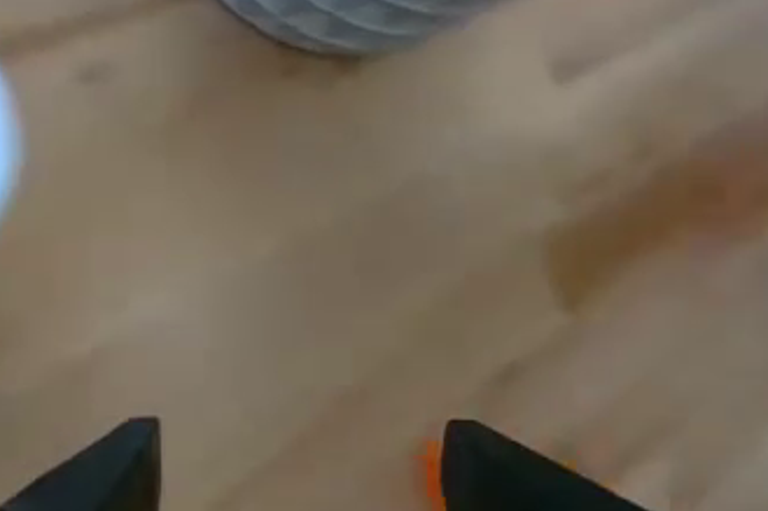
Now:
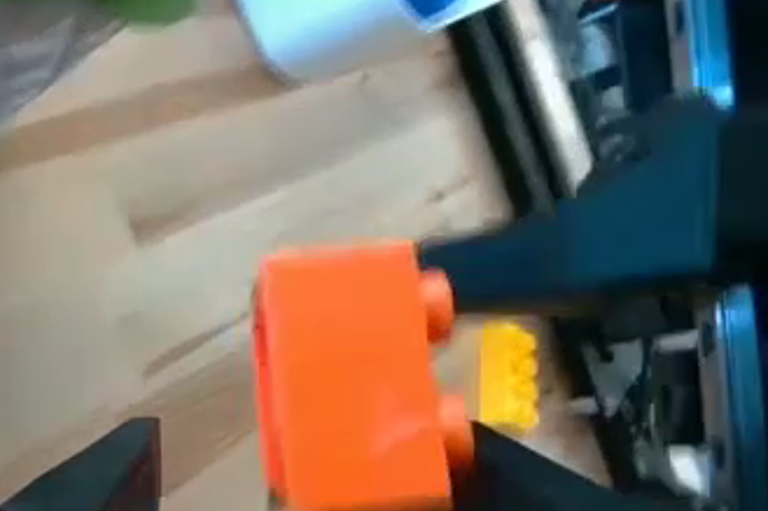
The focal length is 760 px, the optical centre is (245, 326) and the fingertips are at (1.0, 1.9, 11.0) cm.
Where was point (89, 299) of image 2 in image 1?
[522, 138]
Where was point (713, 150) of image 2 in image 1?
out of view
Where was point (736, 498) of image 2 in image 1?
out of view
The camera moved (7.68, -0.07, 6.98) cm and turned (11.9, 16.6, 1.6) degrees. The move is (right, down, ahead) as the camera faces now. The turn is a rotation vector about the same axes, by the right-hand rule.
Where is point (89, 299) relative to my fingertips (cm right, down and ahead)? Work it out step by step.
Match in image 1: (522, 138)
Lens distortion: small
With the camera's turn undone = (522, 138) rotated by (-11.9, -16.6, -1.6) degrees = (283, 302)
Parallax in x = 283 - 89 = 194 px
Pixels from centre = 283 - 245 = 38 px
Depth = (focal length · move right - pixels from centre · move ahead) / parallax = (760 · 7.68 - 38 · 6.98) / 194 = (5836.8 - 265.24) / 194 = 5571.56 / 194 = 28.7 cm
Right of the camera = (x - centre x) · depth / focal length = (89 - 245) · 28.7 / 760 = -5.9 cm
Down from the camera = (y - centre y) · depth / focal length = (299 - 326) · 28.7 / 760 = -1.0 cm
From the fingertips = (right, down, depth) - fingertips = (-5.9, -1.0, 28.7) - (1.0, 1.9, 11.0) = (-6.9, -2.9, 17.7) cm
Would the fingertips close on that exact spot? no
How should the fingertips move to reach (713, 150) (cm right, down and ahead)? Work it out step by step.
Match in image 1: out of view, so can't triangulate
Depth by eye ≈ 12.3 cm
Right of the camera = (x - centre x) · depth / focal length = (713 - 245) · 12.3 / 760 = 7.6 cm
Down from the camera = (y - centre y) · depth / focal length = (150 - 326) · 12.3 / 760 = -2.8 cm
From the fingertips = (right, down, depth) - fingertips = (7.6, -2.8, 12.3) - (1.0, 1.9, 11.0) = (6.6, -4.7, 1.3) cm
Would the fingertips close on that exact spot? no
